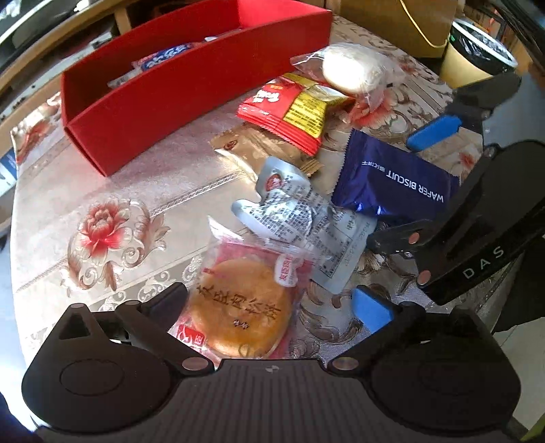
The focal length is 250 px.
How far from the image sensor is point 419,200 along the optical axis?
16.0cm

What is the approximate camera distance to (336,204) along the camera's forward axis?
0.17 m

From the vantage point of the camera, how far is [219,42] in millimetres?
165

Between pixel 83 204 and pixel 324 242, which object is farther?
pixel 83 204

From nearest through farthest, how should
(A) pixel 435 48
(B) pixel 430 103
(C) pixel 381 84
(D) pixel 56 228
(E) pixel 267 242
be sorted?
(E) pixel 267 242 → (D) pixel 56 228 → (C) pixel 381 84 → (B) pixel 430 103 → (A) pixel 435 48

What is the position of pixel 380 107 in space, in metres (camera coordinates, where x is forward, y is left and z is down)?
(0.220, -0.110, -0.125)

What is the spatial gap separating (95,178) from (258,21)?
0.31 metres

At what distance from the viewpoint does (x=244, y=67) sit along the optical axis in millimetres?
203

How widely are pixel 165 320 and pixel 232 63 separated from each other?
0.21 meters

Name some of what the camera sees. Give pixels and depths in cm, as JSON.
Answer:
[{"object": "wrapped round golden pastry", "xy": [238, 306], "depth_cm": 12.5}]

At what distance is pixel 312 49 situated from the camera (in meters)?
0.23

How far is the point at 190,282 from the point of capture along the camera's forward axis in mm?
154

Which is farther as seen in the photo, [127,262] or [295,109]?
[295,109]

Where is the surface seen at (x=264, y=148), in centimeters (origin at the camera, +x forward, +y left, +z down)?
(18.5, 0.6, -6.2)

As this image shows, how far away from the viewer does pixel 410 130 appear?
8.18 inches

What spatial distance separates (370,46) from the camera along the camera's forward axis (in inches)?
11.04

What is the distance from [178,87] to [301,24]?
0.14 m

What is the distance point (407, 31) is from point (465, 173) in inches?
20.76
